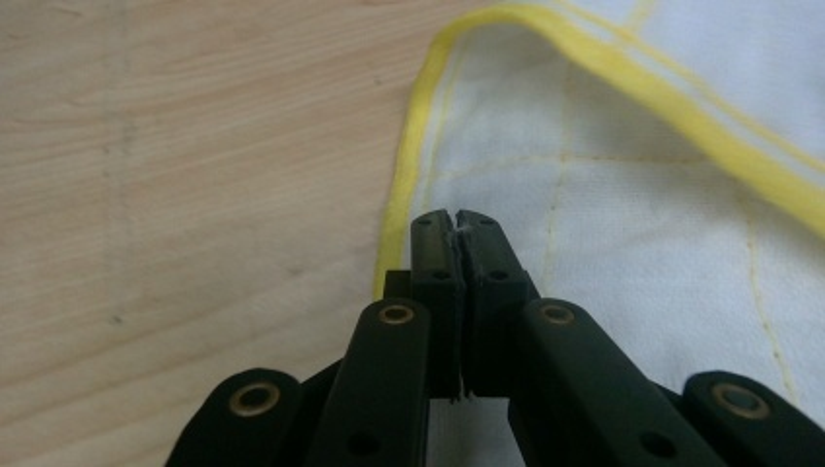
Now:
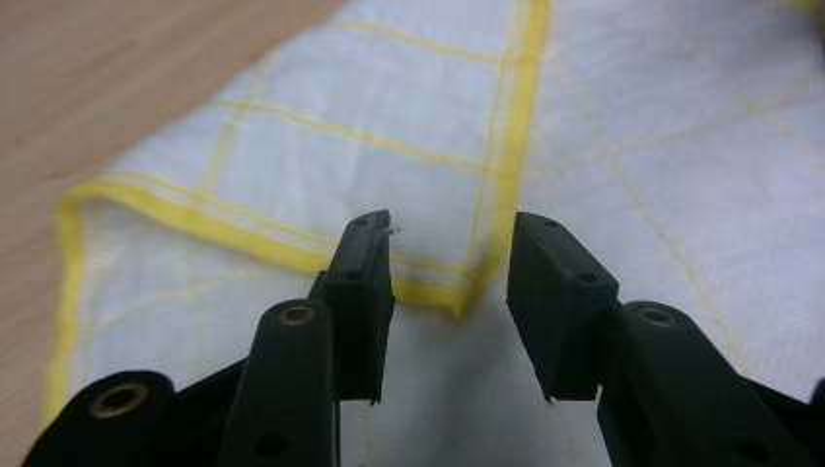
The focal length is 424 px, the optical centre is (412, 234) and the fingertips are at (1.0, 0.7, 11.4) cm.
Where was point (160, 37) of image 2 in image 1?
out of view
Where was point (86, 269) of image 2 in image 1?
[430, 118]
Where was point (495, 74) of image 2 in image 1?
out of view
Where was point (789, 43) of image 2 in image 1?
out of view
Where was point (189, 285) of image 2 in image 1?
[561, 153]
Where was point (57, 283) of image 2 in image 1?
[404, 124]
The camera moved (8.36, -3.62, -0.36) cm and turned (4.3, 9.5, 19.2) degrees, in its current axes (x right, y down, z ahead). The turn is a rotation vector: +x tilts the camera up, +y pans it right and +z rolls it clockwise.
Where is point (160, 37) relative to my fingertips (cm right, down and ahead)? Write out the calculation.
Same point in image 1: out of view, so can't triangulate
Depth by eye ≈ 18.9 cm
Right of the camera ≈ -11.4 cm
Down from the camera ≈ -8.9 cm
Offset = (right, down, depth) - fingertips = (-11.4, -8.9, 18.9) - (1.0, 0.7, 11.4) = (-12.4, -9.6, 7.5) cm
Between the fingers? no
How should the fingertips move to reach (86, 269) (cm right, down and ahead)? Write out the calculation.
Same point in image 1: (430, 118)
Lens distortion: small
Without the rotation = (430, 118) rotated by (-4.3, -9.5, -19.2) degrees = (327, 162)
Parallax in x = 327 - 86 = 241 px
Pixels from centre = 327 - 412 = -85 px
Depth = (focal length * move right - pixels from centre * move ahead) / parallax = (424 * 8.36 - (-85) * (-0.36)) / 241 = (3544.64 - 30.6) / 241 = 3514.04 / 241 = 14.6 cm
Right of the camera ≈ -11.4 cm
Down from the camera ≈ 1.2 cm
Offset = (right, down, depth) - fingertips = (-11.4, 1.2, 14.6) - (1.0, 0.7, 11.4) = (-12.4, 0.5, 3.2) cm
Between the fingers? no
